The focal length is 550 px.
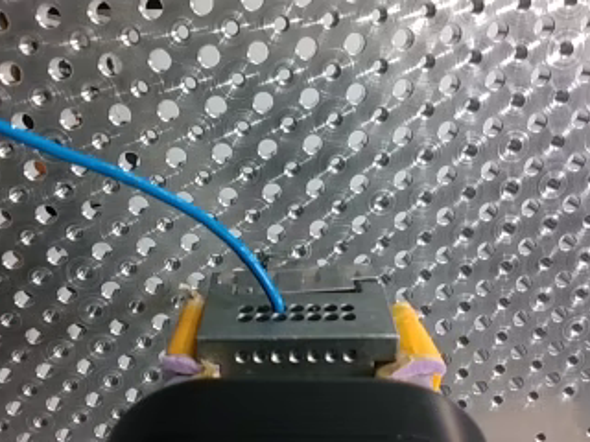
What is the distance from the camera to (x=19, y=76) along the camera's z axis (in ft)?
0.744

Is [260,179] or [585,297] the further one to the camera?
[585,297]

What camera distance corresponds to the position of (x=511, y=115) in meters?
0.247

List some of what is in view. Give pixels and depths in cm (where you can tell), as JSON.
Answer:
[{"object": "perforated metal worktop", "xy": [509, 185], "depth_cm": 25.8}, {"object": "thin blue cable", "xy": [85, 164]}, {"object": "grey metal connector block", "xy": [295, 326], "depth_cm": 11.6}]

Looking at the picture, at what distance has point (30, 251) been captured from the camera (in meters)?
0.250

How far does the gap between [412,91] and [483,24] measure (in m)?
0.038

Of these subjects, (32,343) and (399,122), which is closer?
(399,122)

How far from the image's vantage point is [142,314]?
0.265 m

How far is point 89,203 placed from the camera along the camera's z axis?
0.812 feet

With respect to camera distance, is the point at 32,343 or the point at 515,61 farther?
the point at 32,343

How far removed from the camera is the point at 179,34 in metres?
0.225

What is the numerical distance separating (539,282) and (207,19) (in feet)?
0.651

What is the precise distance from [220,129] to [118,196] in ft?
0.177

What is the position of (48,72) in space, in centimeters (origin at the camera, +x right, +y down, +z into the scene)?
(-9.9, -6.0, 22.6)

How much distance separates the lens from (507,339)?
0.937 feet

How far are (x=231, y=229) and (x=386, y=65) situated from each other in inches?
3.88

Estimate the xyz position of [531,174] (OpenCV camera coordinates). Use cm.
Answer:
(10.9, -2.1, 25.7)

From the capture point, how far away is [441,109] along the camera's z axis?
0.799 ft
